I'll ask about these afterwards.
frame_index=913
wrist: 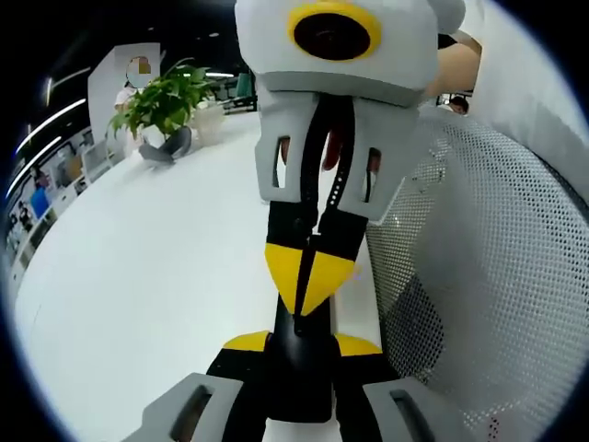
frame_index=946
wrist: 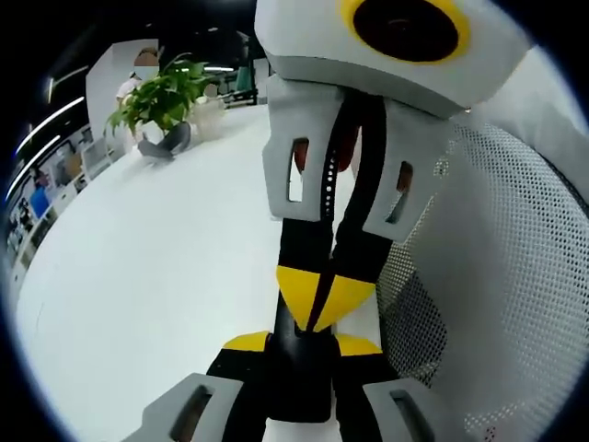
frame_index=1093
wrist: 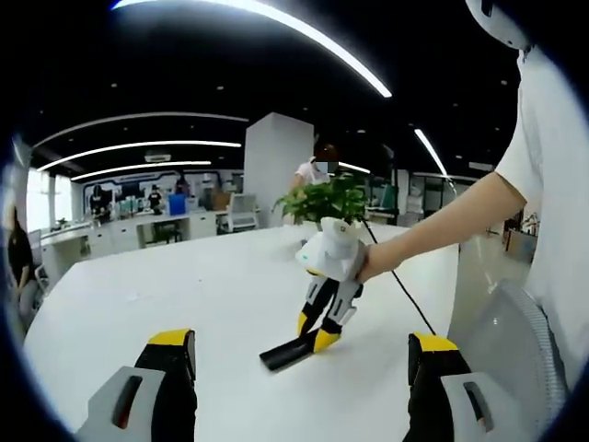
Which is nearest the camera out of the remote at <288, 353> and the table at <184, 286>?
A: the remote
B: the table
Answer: A
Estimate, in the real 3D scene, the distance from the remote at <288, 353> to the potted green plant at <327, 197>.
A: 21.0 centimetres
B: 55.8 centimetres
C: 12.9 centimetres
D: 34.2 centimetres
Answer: B
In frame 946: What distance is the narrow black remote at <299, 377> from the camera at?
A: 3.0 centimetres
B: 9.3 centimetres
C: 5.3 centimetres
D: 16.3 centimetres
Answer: B
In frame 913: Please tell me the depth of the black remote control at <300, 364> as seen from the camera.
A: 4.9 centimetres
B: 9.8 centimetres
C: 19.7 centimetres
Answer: B
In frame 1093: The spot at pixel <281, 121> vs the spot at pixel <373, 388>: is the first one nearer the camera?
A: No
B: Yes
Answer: A
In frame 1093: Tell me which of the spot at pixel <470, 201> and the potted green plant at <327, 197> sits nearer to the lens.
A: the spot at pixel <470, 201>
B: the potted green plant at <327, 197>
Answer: A
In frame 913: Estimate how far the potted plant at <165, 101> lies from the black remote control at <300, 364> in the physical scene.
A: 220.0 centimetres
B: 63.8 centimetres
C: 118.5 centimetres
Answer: B
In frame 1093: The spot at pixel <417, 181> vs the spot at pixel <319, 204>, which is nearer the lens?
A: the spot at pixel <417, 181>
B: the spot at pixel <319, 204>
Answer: B
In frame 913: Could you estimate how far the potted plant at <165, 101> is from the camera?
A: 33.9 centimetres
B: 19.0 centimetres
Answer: A
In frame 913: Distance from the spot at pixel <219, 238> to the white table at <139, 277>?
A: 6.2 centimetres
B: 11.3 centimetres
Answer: B
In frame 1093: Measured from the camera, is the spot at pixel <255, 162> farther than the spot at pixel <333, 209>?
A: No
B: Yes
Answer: B
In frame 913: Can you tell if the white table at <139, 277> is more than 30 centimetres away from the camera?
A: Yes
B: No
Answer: B
